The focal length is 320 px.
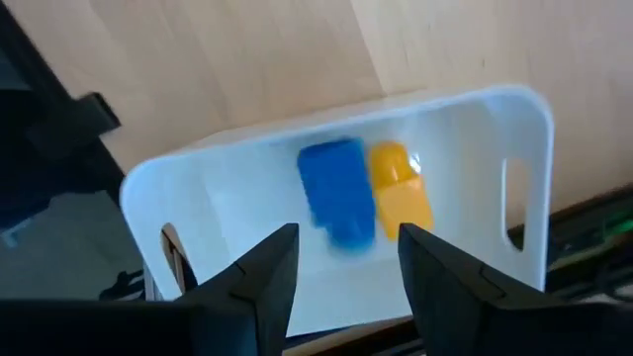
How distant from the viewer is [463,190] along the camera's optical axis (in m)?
0.230

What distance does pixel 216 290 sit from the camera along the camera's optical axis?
0.061 m

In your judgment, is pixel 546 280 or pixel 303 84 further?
pixel 546 280

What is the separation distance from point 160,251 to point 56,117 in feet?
0.400

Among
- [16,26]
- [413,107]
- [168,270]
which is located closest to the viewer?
[413,107]

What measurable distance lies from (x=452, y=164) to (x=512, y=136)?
5.9cm

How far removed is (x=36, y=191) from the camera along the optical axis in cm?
22.6

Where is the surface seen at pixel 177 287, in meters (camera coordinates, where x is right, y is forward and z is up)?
(-0.077, 0.174, -0.058)

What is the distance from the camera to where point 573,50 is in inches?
7.84

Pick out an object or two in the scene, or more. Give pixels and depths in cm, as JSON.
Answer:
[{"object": "orange brick", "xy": [402, 188], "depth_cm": 20.3}, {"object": "blue brick", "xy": [336, 193], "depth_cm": 18.1}, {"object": "white tray", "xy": [514, 118], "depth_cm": 15.5}]

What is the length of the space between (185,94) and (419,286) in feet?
0.607

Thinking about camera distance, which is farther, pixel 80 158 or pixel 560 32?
pixel 80 158

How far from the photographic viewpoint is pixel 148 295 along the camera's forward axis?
228 mm

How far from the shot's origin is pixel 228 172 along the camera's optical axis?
22.0cm

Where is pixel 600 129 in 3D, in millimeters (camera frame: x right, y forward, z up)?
(193, 217, 36)

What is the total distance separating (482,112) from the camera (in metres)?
0.201

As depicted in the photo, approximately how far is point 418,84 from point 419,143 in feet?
0.128

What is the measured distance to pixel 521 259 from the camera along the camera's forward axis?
171 mm
